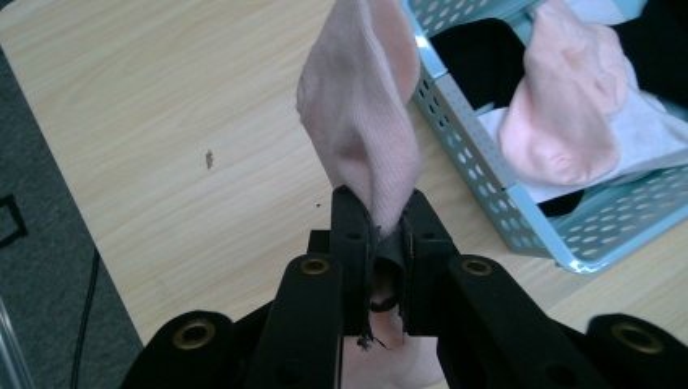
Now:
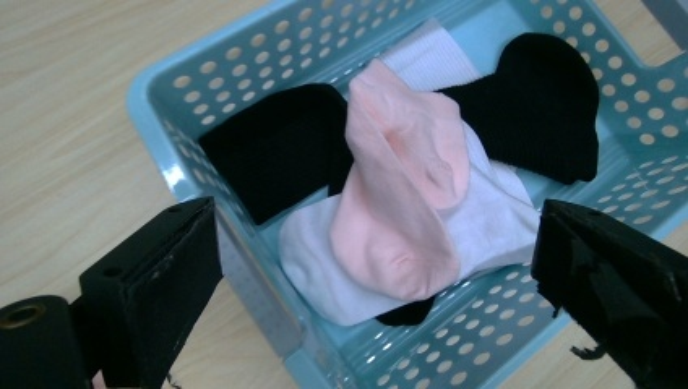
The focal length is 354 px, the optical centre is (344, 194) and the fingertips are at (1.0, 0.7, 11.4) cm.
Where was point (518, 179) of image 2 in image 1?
[660, 103]
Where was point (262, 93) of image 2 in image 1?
[447, 24]
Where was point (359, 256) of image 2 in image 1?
[523, 154]
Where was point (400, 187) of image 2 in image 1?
[571, 94]
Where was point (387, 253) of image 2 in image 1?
[547, 153]
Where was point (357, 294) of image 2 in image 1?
[524, 181]
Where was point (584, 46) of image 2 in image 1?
out of view
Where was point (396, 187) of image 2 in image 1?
[568, 93]
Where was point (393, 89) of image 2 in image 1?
[568, 18]
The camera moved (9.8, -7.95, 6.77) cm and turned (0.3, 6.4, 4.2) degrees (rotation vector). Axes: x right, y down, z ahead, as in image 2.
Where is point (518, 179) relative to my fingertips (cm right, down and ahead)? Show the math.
In image 1: (660, 103)
Lens distortion: small
Without the rotation = (660, 103) rotated by (-0.3, -6.4, -4.2) degrees = (588, 93)
Disparity in y = 93 - 179 = -86 px
Pixels from centre = 93 - 194 = -101 px
Depth = (focal length * move down - pixels from centre * move ahead) / disparity = (354 * (-7.95) - (-101) * 6.77) / (-86) = (-2814.3 - (-683.77)) / (-86) = -2130.53 / (-86) = 24.8 cm
Right of the camera = (x - centre x) * depth / focal length = (518 - 344) * 24.8 / 354 = 12.2 cm
Down from the camera = (y - centre y) * depth / focal length = (179 - 194) * 24.8 / 354 = -1.1 cm
Offset = (right, down, depth) - fingertips = (12.2, -1.1, 24.8) - (1.0, 0.7, 11.4) = (11.2, -1.8, 13.4) cm
Between the fingers? no
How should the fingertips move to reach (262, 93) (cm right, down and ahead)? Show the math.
In image 1: (447, 24)
Lens distortion: small
Without the rotation = (447, 24) rotated by (-0.3, -6.4, -4.2) degrees = (393, 25)
Disparity in x = 393 - 262 = 131 px
Pixels from centre = 393 - 344 = 49 px
Depth = (focal length * move right - pixels from centre * move ahead) / disparity = (354 * 9.8 - 49 * 6.77) / 131 = (3469.2 - 331.73) / 131 = 3137.47 / 131 = 24.0 cm
Right of the camera = (x - centre x) * depth / focal length = (262 - 344) * 24.0 / 354 = -5.6 cm
Down from the camera = (y - centre y) * depth / focal length = (93 - 194) * 24.0 / 354 = -6.8 cm
Offset = (right, down, depth) - fingertips = (-5.6, -6.8, 24.0) - (1.0, 0.7, 11.4) = (-6.6, -7.5, 12.6) cm
Between the fingers? no
